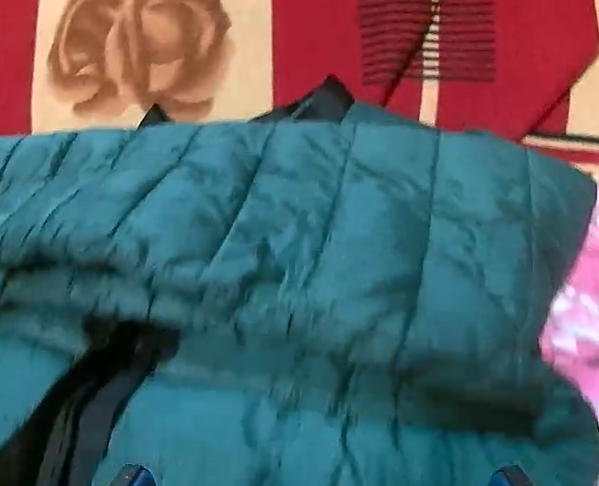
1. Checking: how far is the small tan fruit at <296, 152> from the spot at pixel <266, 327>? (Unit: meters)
not in frame
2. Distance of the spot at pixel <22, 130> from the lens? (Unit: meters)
about 0.470 metres
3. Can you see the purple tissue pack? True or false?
false
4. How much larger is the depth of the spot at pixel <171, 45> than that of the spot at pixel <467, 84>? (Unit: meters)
about 0.055 metres
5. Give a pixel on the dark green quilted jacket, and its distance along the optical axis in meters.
<278, 270>, 0.224 metres
